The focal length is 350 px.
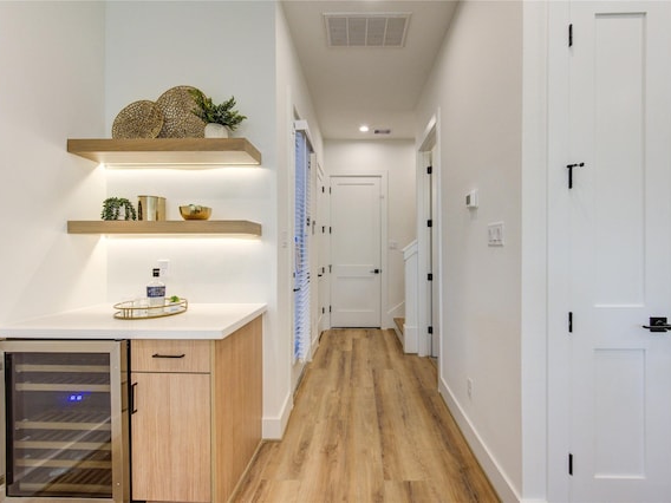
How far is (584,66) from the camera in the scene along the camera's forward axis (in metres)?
1.49

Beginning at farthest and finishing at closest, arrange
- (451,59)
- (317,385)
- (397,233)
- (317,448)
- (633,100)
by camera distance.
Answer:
1. (397,233)
2. (317,385)
3. (451,59)
4. (317,448)
5. (633,100)

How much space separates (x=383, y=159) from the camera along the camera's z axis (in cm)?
544

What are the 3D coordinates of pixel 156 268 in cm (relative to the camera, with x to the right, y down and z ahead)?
(-105, 10, 211)

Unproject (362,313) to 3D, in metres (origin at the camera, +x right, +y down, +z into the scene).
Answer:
(0.41, 0.95, 5.43)

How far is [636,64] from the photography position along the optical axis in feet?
4.84

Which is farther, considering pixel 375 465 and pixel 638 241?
pixel 375 465

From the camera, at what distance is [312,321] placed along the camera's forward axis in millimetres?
3972

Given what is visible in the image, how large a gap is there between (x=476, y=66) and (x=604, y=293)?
58.2 inches

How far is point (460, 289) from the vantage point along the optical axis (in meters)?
2.42

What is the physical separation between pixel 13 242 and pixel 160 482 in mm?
1288

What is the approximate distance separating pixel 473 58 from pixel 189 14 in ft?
5.96

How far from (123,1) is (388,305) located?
14.7ft

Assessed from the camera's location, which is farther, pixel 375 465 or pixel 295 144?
pixel 295 144

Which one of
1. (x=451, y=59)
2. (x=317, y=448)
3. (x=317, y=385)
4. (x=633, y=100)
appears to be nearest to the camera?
(x=633, y=100)

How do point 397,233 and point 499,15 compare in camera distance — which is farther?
point 397,233

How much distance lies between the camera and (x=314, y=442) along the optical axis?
7.47ft

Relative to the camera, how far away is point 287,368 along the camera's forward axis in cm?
263

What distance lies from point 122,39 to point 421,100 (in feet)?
9.37

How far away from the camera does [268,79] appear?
2.28 meters

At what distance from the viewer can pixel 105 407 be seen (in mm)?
1556

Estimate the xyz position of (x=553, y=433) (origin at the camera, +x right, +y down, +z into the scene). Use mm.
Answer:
(946, 792, 1507)

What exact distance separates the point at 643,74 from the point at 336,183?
4173 mm
